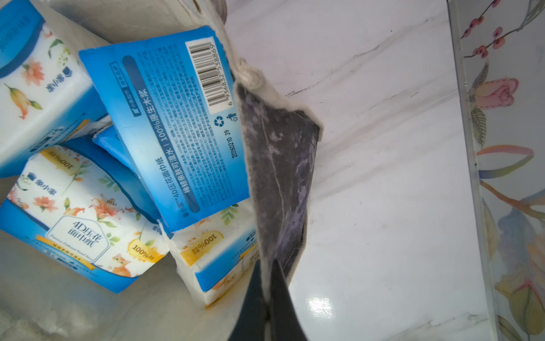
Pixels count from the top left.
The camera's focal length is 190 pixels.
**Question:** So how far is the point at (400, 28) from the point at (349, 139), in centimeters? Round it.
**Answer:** 22 cm

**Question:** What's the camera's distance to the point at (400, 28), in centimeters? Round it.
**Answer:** 36 cm

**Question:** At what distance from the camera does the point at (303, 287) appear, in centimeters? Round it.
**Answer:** 32 cm

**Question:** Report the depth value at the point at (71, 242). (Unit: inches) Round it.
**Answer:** 7 in

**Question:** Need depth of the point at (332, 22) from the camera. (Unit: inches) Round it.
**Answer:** 15 in

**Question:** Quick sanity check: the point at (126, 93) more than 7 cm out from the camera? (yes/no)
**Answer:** Yes

